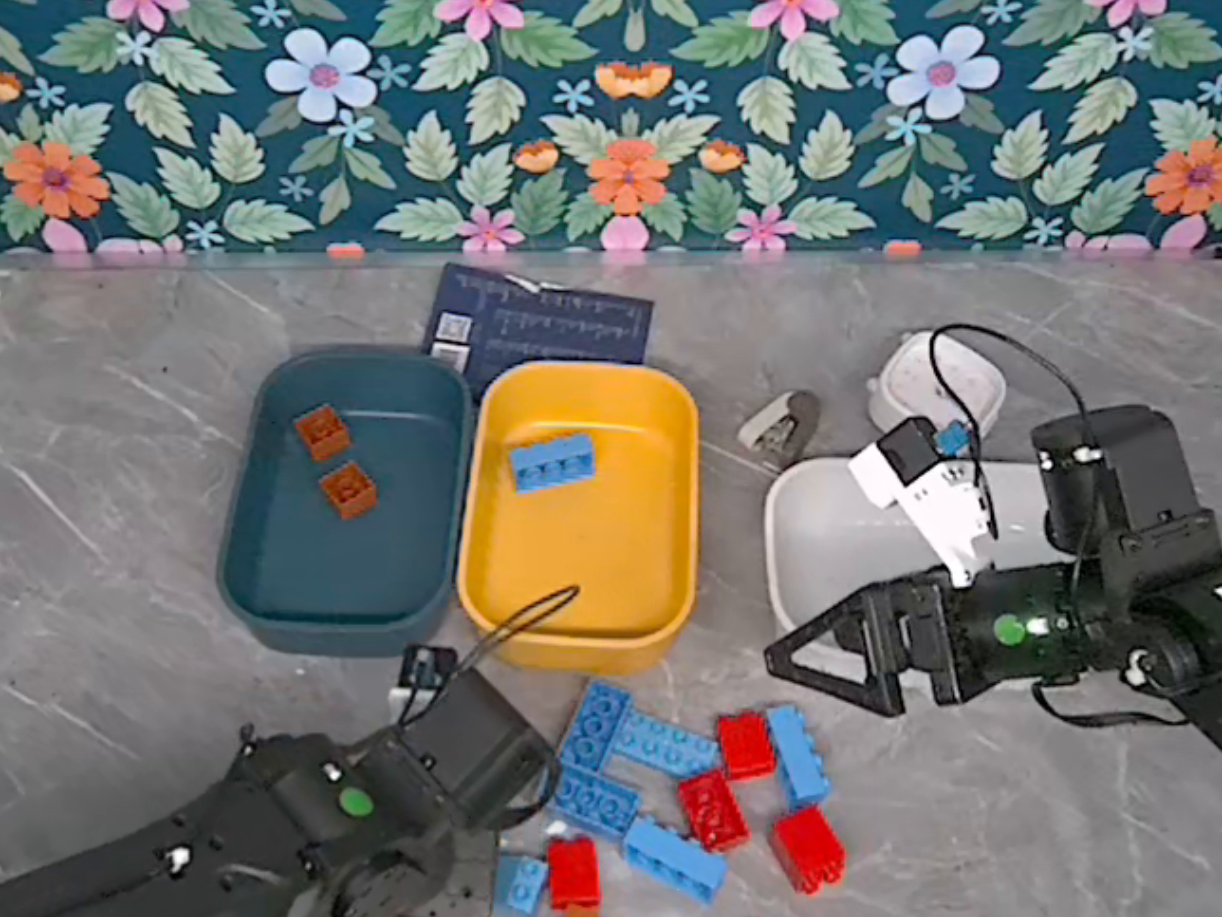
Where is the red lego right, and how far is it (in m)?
(816, 857), 0.883 m
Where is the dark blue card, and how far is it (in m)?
(486, 319), 1.166 m
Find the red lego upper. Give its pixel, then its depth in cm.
(746, 748), 92.7 cm
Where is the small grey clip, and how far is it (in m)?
(782, 426), 1.078 m
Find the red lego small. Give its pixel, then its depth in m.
(575, 859), 0.869 m
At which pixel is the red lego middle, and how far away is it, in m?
(716, 817), 0.899 m
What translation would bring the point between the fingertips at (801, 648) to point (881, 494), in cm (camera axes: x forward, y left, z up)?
-4.0, -3.5, 9.0
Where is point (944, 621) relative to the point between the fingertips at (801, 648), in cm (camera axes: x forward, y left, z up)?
-9.3, -5.4, 3.0
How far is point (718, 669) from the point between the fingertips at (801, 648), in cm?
20.2
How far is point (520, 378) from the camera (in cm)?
106.2
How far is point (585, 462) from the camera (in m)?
1.06
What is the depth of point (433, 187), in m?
1.20
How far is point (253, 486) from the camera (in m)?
1.00
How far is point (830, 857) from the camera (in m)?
0.88
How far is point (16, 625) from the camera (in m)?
1.00
